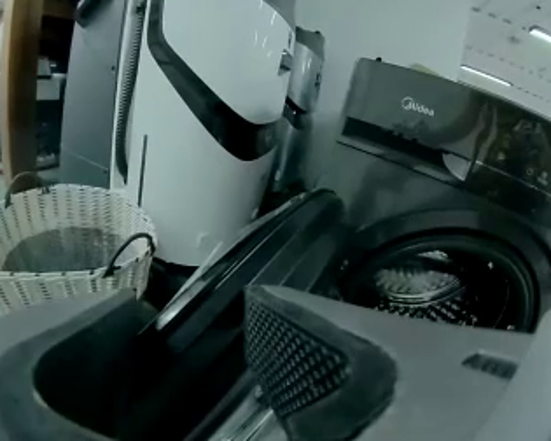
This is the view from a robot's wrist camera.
which of the surface at (345,4) and the surface at (20,130) does the camera see from farther away The surface at (345,4)
which of the surface at (175,135) and the surface at (209,244) does the camera see from farther away The surface at (209,244)
which of the surface at (39,207) and the surface at (322,41) does the camera see from farther away The surface at (322,41)
Along the viewing direction, how far away is the surface at (107,95)? 54.3 cm
Please determine how far apart the surface at (20,130) and the surface at (107,95) are. 78.8 cm
